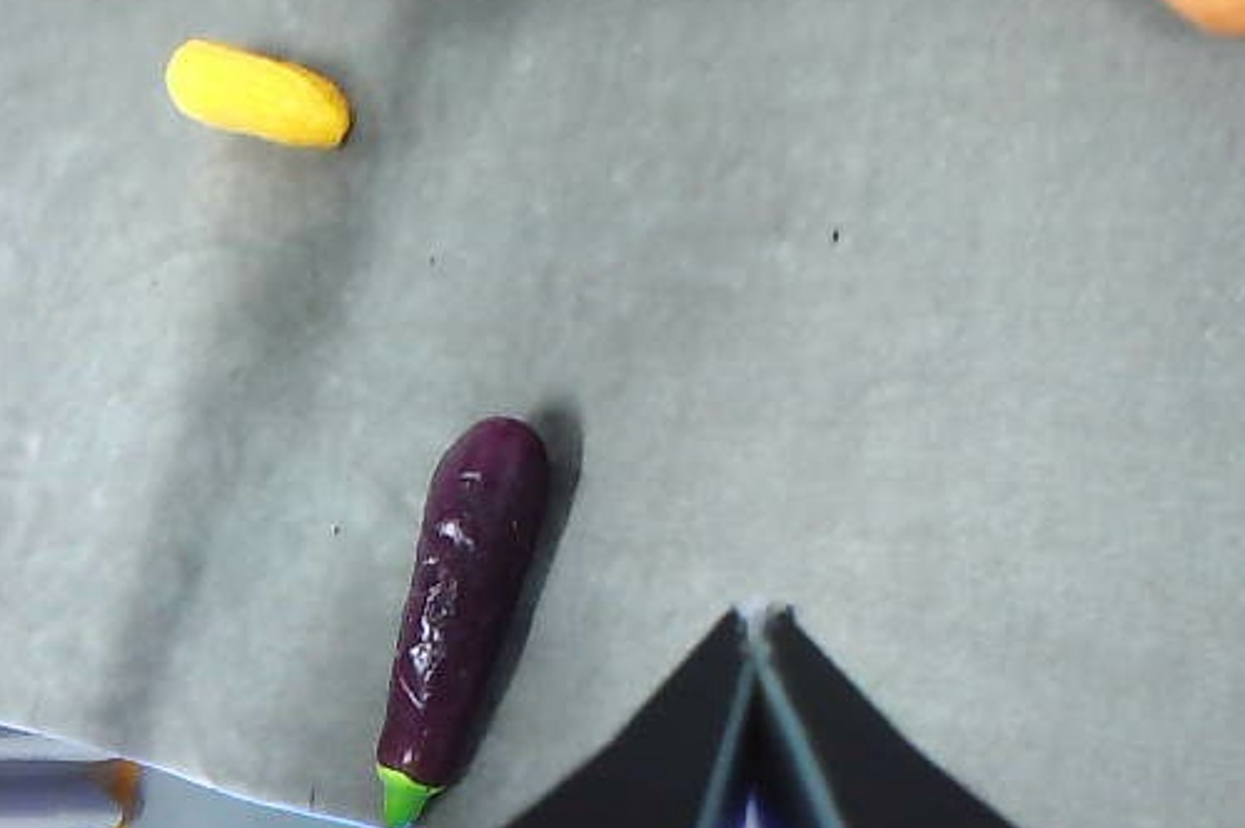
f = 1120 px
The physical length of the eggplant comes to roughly 17.0 cm.
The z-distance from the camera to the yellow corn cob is 57.4 cm.
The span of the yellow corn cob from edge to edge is 3.9 cm.
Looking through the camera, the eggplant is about 44.4 cm away.
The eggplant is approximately 4.0 cm in width.
